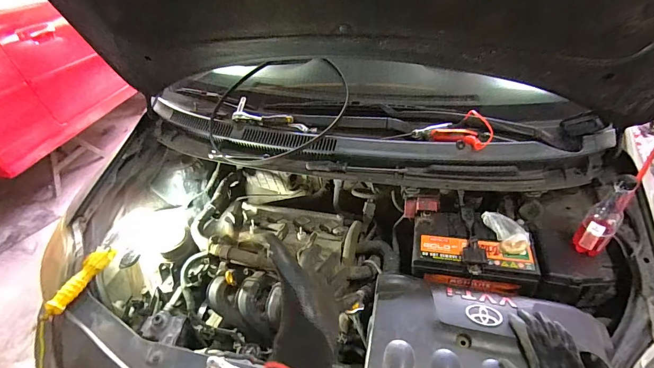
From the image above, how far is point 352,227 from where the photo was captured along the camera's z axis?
0.954 meters

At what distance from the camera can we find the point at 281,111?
3.331 feet

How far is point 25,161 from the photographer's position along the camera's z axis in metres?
1.848

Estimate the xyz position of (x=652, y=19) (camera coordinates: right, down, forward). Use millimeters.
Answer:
(531, -269, 569)

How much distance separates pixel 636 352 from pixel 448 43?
0.680 m

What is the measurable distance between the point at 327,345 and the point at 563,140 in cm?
78.9

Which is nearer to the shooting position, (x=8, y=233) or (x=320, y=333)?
(x=320, y=333)

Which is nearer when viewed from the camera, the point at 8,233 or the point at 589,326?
the point at 589,326

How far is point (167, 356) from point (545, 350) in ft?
2.214

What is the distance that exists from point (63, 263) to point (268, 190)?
2.135ft

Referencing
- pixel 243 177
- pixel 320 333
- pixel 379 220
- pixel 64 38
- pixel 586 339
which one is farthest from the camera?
pixel 64 38

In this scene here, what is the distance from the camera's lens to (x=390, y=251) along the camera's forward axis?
0.901 metres

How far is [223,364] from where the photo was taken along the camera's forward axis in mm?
626

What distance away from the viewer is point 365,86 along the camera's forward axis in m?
1.270

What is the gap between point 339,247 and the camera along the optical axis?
36.31 inches

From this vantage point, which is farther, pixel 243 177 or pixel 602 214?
pixel 243 177

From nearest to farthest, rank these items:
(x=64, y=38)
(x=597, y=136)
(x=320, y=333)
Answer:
(x=320, y=333)
(x=597, y=136)
(x=64, y=38)

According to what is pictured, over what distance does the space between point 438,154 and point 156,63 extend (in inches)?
31.30

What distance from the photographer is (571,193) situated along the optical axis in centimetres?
82.9

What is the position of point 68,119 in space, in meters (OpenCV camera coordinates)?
(-1.535, -0.382, 2.066)

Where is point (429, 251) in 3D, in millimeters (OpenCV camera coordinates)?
(228, 149, 776)

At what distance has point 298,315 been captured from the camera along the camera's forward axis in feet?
1.282

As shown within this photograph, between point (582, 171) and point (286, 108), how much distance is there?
0.768 m
